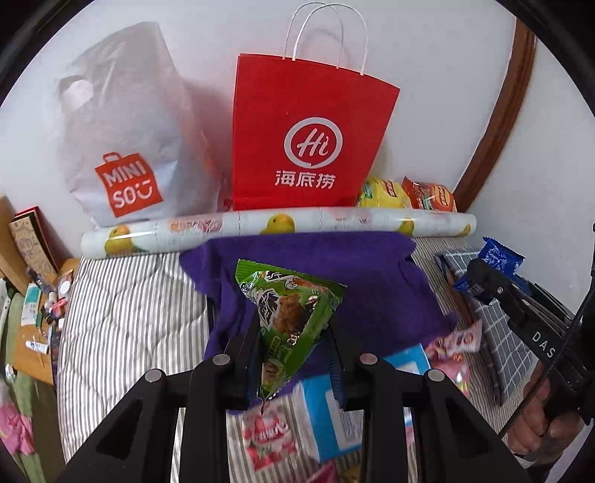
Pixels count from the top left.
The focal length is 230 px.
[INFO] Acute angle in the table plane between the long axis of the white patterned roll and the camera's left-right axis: 14 degrees
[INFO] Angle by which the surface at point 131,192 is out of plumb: 20 degrees
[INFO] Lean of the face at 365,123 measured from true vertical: 0 degrees
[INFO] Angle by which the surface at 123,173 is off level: 79 degrees
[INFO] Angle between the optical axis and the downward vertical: 44 degrees
